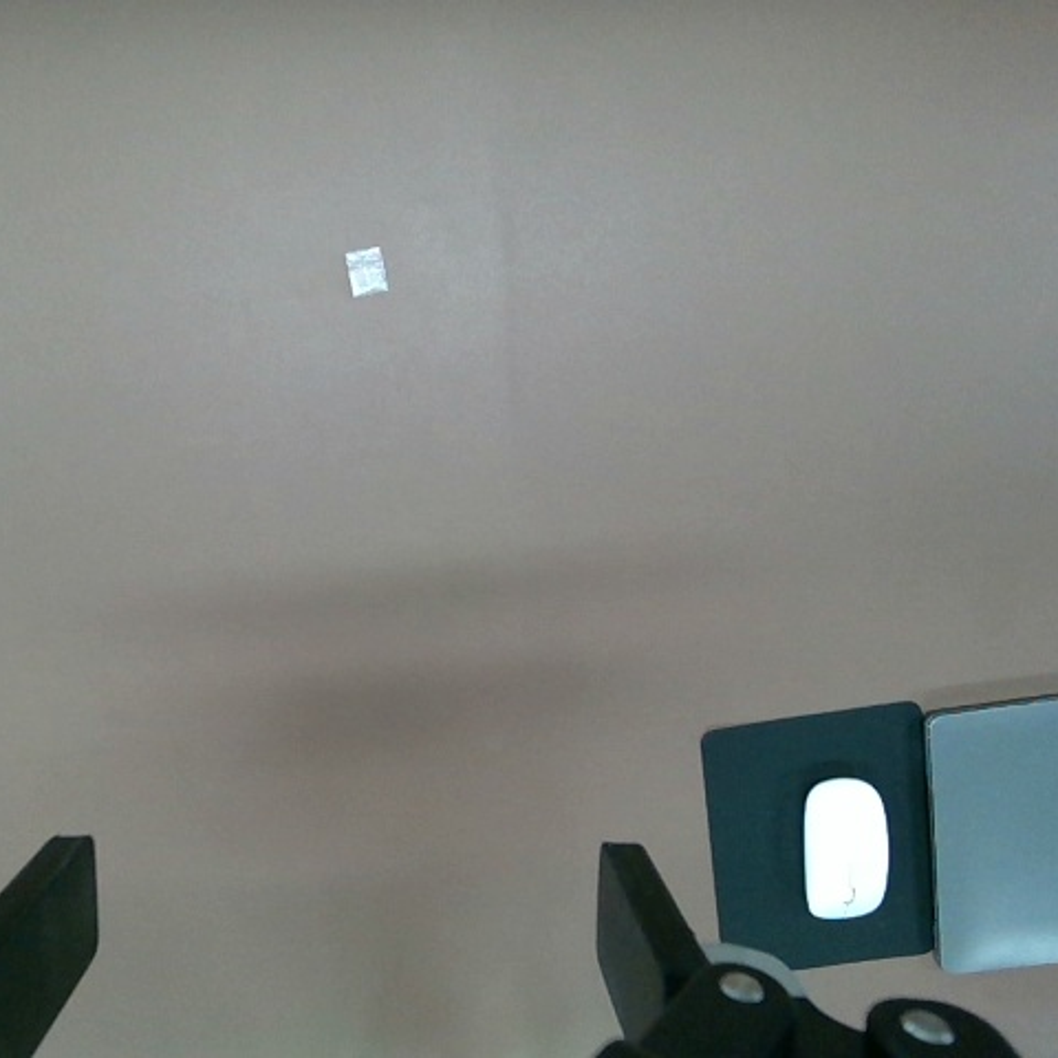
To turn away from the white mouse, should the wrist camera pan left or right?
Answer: left
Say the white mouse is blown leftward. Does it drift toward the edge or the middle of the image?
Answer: the middle
